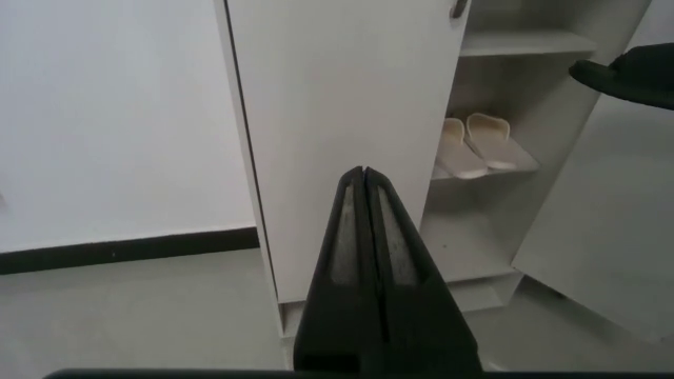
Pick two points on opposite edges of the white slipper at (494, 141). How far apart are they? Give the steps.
Actual size ≈ 11.0 cm
Edges: (468, 136), (521, 148)
Apparent size = √((521 - 468)² + (148 - 136)²) = 54 px
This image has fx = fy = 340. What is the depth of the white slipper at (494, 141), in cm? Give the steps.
Depth = focal length × actual size / apparent size = 340 × 11.0 / 54 = 69.3 cm
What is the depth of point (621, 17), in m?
0.472
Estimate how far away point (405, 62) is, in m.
0.424
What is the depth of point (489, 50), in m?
0.478
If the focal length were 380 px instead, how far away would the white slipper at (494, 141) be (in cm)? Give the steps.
Depth = focal length × actual size / apparent size = 380 × 11.0 / 54 = 77.4 cm
